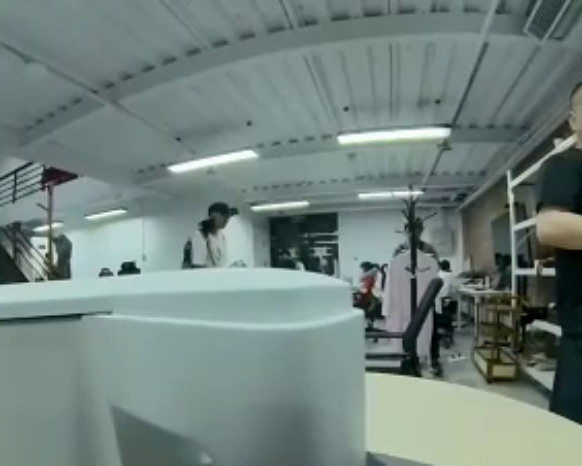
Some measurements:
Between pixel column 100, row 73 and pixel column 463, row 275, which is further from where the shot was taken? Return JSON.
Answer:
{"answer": "pixel column 463, row 275"}
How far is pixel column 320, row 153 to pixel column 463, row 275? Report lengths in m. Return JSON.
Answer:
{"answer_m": 2.85}
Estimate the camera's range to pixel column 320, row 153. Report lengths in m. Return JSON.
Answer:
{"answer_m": 4.41}
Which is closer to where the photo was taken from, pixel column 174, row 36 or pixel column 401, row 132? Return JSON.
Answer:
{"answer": "pixel column 174, row 36"}
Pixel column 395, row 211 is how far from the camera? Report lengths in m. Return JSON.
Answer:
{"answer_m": 4.70}
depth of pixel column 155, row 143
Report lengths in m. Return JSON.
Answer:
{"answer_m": 4.28}
